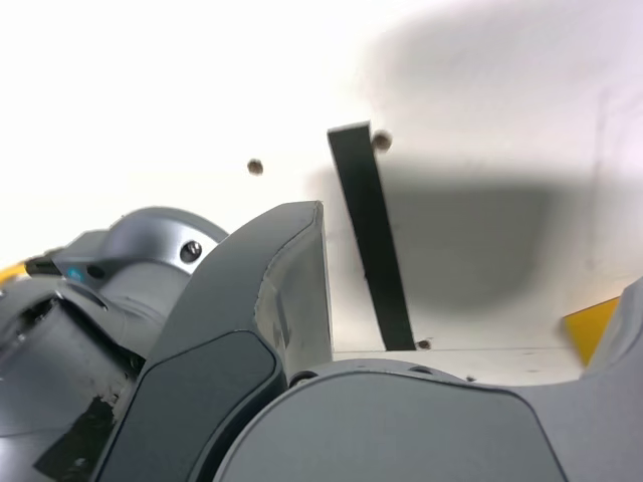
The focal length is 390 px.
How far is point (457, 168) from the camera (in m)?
0.178
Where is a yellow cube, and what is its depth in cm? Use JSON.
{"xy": [594, 325], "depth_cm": 20.8}
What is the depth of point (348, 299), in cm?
23.8
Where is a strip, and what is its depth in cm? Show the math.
Position in the image: (371, 240)
Edges: (357, 243), (391, 235)
Size in pixels = sqrt((391 - 357)**2 + (243 - 235)**2) = 35 px
Actual size ~ 1.9 cm
Depth = focal length * actual size / size in pixels = 390 * 1.9 / 35 = 21.2 cm
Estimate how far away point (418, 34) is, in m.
0.151
